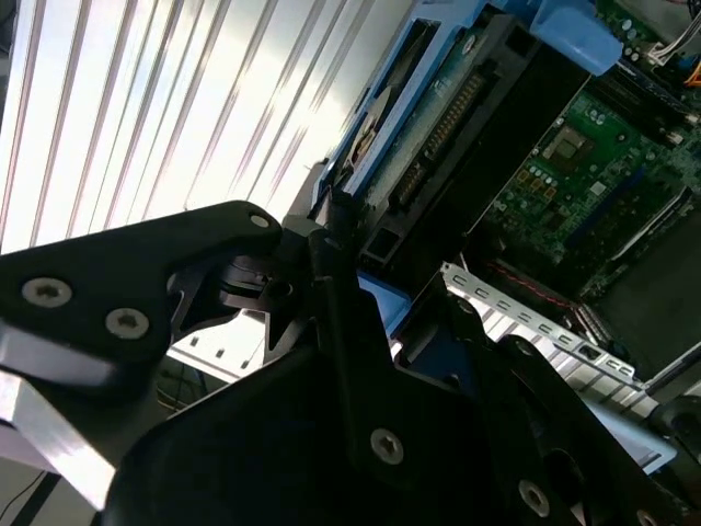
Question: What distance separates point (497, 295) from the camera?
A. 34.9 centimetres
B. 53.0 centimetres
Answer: A

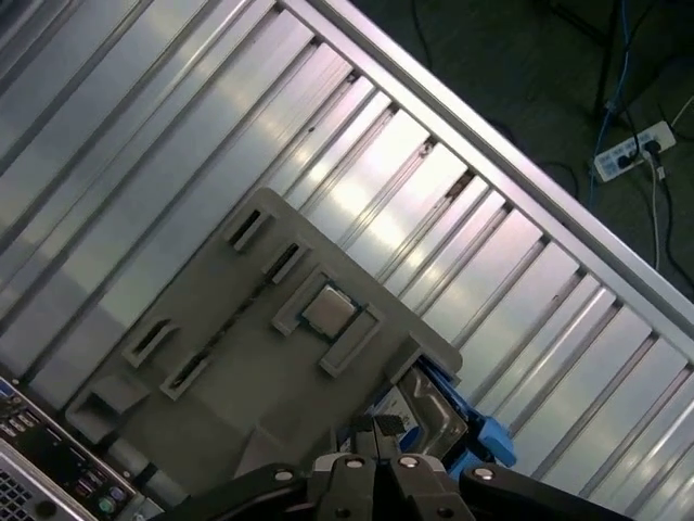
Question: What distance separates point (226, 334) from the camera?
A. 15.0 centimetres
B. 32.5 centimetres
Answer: B

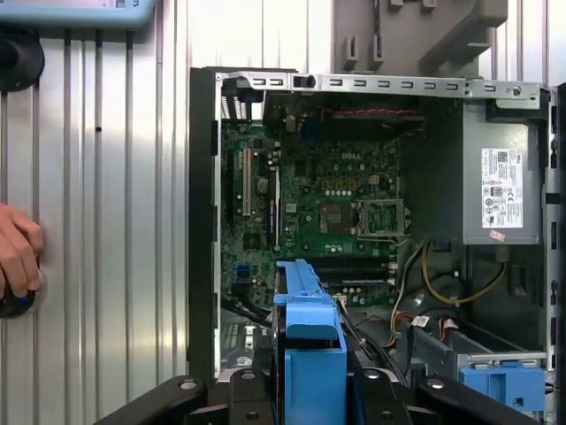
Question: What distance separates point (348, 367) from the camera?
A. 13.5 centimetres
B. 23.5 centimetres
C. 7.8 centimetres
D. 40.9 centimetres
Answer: A

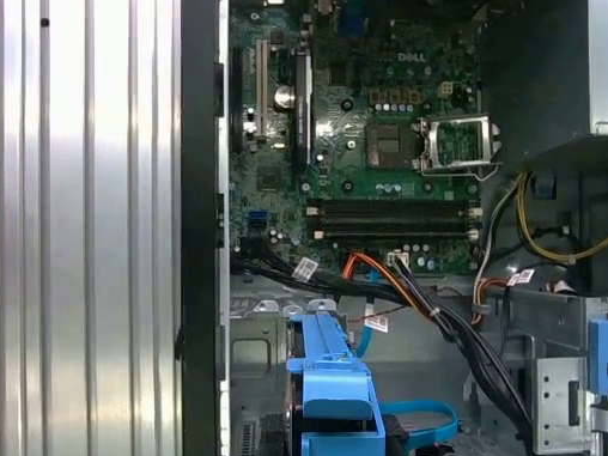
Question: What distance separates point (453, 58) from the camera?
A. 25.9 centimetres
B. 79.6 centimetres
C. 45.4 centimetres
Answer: C

